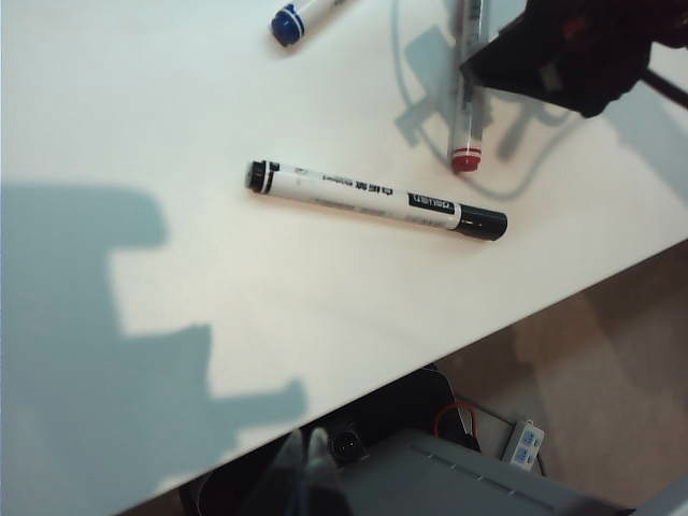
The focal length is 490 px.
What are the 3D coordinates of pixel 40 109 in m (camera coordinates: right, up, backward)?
(-0.131, 0.063, -0.205)

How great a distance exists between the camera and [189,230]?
225 mm

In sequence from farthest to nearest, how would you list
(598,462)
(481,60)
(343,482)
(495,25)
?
(598,462) → (343,482) → (495,25) → (481,60)

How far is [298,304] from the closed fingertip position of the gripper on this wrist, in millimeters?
150

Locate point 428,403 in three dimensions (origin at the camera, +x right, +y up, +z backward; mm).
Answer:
(155, -298, -1009)

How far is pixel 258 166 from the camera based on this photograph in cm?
22.7

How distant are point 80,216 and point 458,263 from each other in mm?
191

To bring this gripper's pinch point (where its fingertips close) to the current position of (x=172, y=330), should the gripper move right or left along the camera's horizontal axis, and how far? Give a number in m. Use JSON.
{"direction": "left", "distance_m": 0.073}

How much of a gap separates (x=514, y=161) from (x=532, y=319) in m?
1.082

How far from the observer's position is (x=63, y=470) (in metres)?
0.205

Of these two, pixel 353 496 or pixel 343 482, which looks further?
pixel 343 482

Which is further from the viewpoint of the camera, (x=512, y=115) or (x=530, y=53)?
(x=512, y=115)

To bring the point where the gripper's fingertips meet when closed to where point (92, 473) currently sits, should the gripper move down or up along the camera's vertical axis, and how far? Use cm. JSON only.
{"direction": "down", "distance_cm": 5.3}

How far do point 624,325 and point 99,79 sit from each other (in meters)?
1.509

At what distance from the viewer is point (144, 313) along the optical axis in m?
0.217

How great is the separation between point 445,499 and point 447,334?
48.1 centimetres

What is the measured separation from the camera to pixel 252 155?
0.777 feet

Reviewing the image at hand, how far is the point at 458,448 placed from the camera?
2.705 ft

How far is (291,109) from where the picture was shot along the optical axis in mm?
245

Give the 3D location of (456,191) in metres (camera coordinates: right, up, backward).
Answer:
(0.059, 0.039, -0.279)

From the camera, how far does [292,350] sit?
0.792 ft

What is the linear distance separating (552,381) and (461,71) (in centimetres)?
120.9

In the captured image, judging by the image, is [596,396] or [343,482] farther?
[596,396]

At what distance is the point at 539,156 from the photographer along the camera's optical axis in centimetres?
30.1

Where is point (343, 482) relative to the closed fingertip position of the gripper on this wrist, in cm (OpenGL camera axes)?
(-0.7, -34.2, -74.0)

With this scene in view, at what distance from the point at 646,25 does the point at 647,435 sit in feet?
5.167

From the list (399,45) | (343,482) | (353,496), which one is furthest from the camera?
(343,482)
